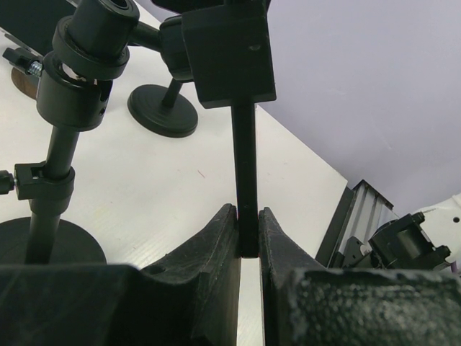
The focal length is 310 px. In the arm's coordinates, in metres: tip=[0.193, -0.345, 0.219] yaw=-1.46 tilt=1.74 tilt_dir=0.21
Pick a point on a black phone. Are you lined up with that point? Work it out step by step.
Black phone: pixel (25, 18)
Spot straight below the gripper: below the picture
Offset right in the picture ~ -0.244 m
Offset up in the picture ~ 0.287 m
Picture right, in the arm's axes = (cos(yaw), sin(yaw)) = (cos(-1.46), sin(-1.46)) = (0.111, -0.994)
Picture up, in the arm's axes = (-sin(yaw), cos(yaw)) = (0.994, 0.111)
Move = offset right * picture right + offset up * picture up = -0.244 * (0.111, -0.994) + 0.287 * (0.994, 0.111) = (0.258, 0.274) m
Goal = tip + move = (0.193, -0.345) + (0.258, 0.274) = (0.451, -0.071) m
Distance to move = sqrt(0.258**2 + 0.274**2) = 0.376 m
Lined up (within 0.02 m)? 0.376 >= 0.02, so no
